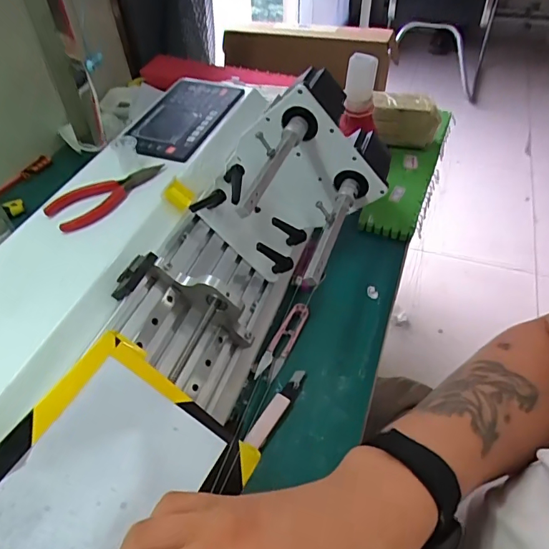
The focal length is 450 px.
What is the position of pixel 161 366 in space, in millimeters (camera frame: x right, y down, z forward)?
(-98, 80, 389)

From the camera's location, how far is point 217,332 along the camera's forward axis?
1.367 ft

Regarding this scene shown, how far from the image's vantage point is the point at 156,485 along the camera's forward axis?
297 mm

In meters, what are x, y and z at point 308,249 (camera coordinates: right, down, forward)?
(0.044, -0.032, 0.580)

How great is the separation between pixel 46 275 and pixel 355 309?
1.056ft

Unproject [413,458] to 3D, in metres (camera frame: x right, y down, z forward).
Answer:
(0.089, 0.118, 0.287)

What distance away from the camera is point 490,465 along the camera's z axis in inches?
12.13

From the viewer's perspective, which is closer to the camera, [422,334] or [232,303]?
[232,303]

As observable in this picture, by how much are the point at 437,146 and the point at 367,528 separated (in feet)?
2.08

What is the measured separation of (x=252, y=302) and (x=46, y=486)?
24.7cm

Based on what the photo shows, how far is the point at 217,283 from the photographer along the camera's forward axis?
1.234 feet

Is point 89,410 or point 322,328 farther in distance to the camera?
point 322,328

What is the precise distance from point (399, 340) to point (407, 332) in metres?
0.04

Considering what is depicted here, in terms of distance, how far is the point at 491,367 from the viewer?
0.36 m

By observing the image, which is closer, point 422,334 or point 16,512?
point 16,512

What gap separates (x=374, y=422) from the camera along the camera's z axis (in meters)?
0.59

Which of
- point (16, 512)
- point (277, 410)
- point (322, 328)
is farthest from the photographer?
point (322, 328)

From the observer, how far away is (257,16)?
2000 mm

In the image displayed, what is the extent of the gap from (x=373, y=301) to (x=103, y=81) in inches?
29.02

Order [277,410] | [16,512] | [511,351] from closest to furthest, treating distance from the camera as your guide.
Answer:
[16,512] < [511,351] < [277,410]

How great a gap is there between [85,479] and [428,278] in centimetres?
141.3

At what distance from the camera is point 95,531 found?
27.2 centimetres

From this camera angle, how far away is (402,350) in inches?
56.12
